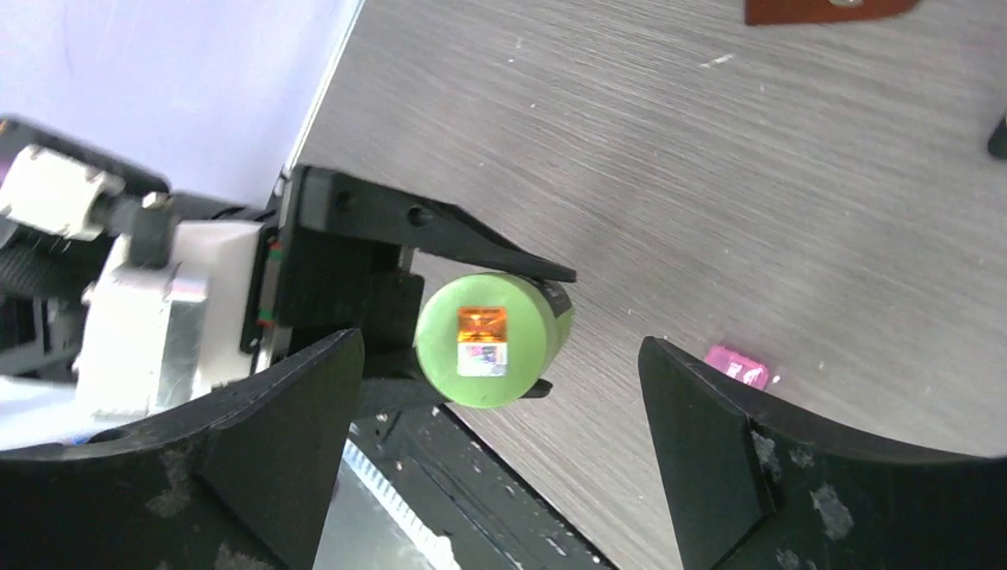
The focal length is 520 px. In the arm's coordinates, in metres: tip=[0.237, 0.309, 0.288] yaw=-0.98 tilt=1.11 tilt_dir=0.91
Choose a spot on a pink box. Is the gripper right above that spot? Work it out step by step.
Pink box: at (749, 368)
Going straight down, the gripper lands at: (553, 346)
Gap right in the image: about 0.034 m
Gap up in the image: about -0.012 m
Image right, in the arm's axes = (cos(yaw), sin(yaw)) = (cos(-0.98), sin(-0.98)) = (0.557, -0.830)
Image up, in the arm's axes = (-sin(yaw), cos(yaw)) = (0.830, 0.557)
Move = gap right * image right + gap up * image up = 0.034 * (0.557, -0.830) + (-0.012) * (0.830, 0.557) = (0.009, -0.035) m
New position = tip + move = (0.237, 0.309) + (0.009, -0.035) = (0.246, 0.274) m
Distance to move = sqrt(0.009^2 + (-0.035)^2) = 0.036 m
Lined up (within 0.02 m)? 0.036 >= 0.02, so no
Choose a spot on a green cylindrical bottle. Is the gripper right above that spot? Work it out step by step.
Green cylindrical bottle: at (494, 323)
Going straight down, the gripper lands at: (553, 346)
Gap right in the image: about -0.020 m
Gap up in the image: about 0.008 m
Image right, in the arm's axes = (cos(yaw), sin(yaw)) = (cos(-0.98), sin(-0.98)) = (0.557, -0.830)
Image up, in the arm's axes = (-sin(yaw), cos(yaw)) = (0.830, 0.557)
Move = gap right * image right + gap up * image up = -0.020 * (0.557, -0.830) + 0.008 * (0.830, 0.557) = (-0.005, 0.021) m
New position = tip + move = (0.237, 0.309) + (-0.005, 0.021) = (0.232, 0.330) m
Distance to move = sqrt((-0.005)^2 + 0.021^2) = 0.022 m
Lined up (within 0.02 m)? 0.022 >= 0.02, so no
